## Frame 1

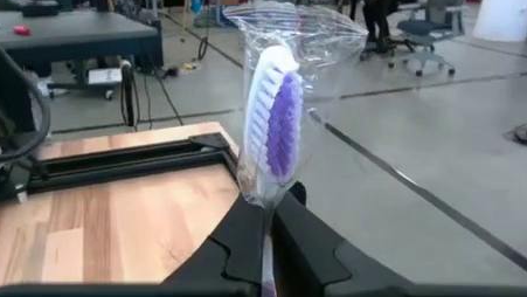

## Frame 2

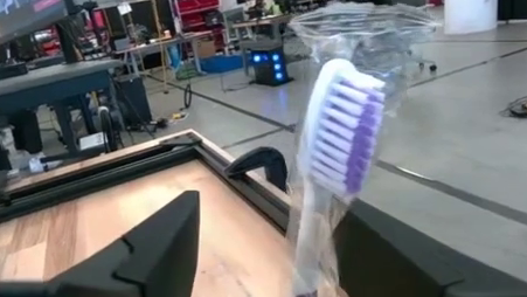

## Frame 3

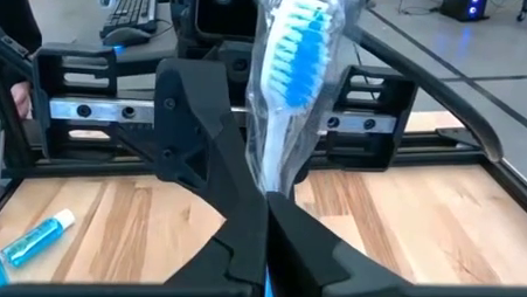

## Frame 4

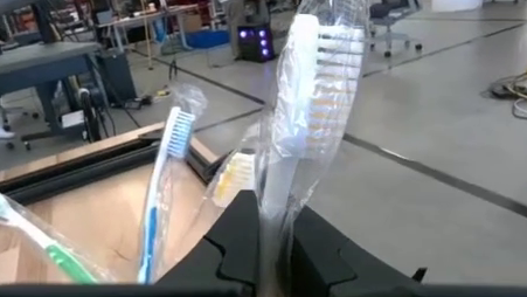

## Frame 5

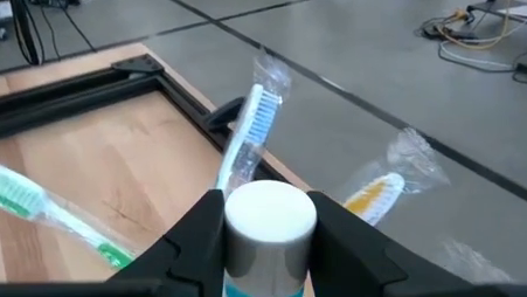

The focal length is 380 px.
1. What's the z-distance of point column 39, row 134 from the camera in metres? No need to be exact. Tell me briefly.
Somewhere near 0.4 meters.
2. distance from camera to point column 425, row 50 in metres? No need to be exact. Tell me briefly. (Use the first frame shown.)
4.6 meters.
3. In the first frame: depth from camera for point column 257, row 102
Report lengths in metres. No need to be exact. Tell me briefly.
Depth: 0.1 meters.
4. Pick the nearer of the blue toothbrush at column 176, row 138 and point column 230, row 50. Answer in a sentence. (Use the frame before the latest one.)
The blue toothbrush at column 176, row 138 is closer to the camera.
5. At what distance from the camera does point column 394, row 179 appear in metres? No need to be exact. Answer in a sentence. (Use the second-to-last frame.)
Point column 394, row 179 sits about 2.1 meters away.
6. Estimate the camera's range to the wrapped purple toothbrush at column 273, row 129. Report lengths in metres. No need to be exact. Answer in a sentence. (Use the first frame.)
The camera is 0.1 meters from the wrapped purple toothbrush at column 273, row 129.
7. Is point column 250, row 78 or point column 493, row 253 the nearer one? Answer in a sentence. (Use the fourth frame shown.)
Point column 493, row 253 is nearer the lens.
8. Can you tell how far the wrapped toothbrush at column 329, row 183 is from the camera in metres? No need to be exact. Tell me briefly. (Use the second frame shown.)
Somewhere near 0.1 meters.
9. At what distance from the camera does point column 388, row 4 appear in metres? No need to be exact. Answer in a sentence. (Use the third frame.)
Its depth is about 5.0 meters.
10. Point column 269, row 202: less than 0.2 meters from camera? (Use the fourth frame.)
Yes
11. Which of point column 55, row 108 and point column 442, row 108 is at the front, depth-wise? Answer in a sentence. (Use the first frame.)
Point column 55, row 108 is nearer the lens.
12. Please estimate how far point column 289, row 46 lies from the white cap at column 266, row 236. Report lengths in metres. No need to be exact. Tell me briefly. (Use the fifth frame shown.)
Around 2.8 meters, point to point.
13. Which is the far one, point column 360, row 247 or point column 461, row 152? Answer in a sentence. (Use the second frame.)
Point column 461, row 152 sits farther back.
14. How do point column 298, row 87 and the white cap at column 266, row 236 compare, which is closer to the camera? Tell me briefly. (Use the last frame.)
The white cap at column 266, row 236.
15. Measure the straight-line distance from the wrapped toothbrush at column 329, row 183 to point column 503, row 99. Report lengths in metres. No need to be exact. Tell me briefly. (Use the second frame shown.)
Estimated: 3.6 meters.
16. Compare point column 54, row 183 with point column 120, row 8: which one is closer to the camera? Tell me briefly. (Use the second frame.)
Point column 54, row 183.
